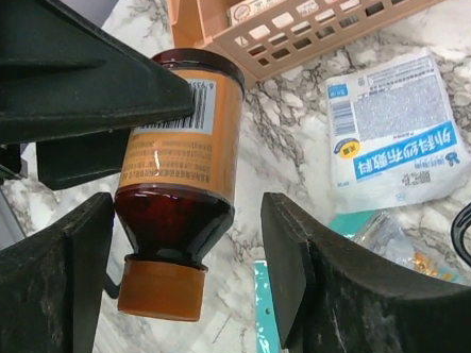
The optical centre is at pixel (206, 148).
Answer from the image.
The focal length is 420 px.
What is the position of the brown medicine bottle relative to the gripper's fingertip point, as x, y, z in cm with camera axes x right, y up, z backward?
(-0.4, -0.1, 1.0)
